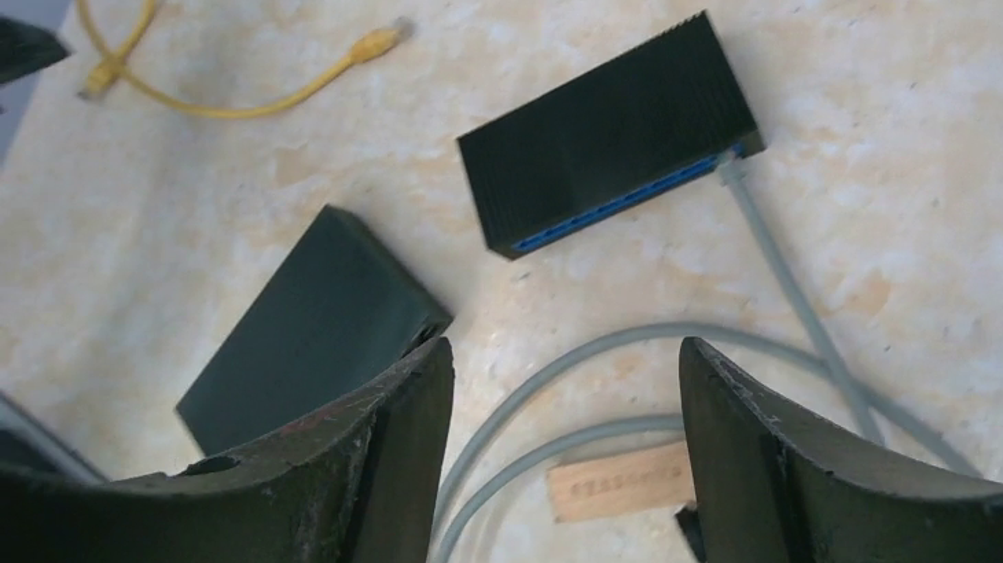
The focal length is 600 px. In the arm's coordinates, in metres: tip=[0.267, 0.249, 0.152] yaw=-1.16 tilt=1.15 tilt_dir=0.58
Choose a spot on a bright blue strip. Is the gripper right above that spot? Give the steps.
Bright blue strip: pixel (701, 165)
Spot straight below the gripper: (680, 377)
Gap right in the image ≈ 0.017 m
Gap up in the image ≈ 0.095 m
Image right, in the arm's axes = (cos(yaw), sin(yaw)) = (cos(-1.16), sin(-1.16)) = (0.399, -0.917)
Image up, in the arm's axes = (-sin(yaw), cos(yaw)) = (0.917, 0.399)
Move = gap right × image right + gap up × image up = 0.017 × (0.399, -0.917) + 0.095 × (0.917, 0.399) = (0.094, 0.022) m
Goal = tip + move = (0.267, 0.249) + (0.094, 0.022) = (0.361, 0.271) m
Distance to move = √(0.094² + 0.022²) = 0.097 m
Lined up (within 0.02 m)? 0.097 ≥ 0.02, so no
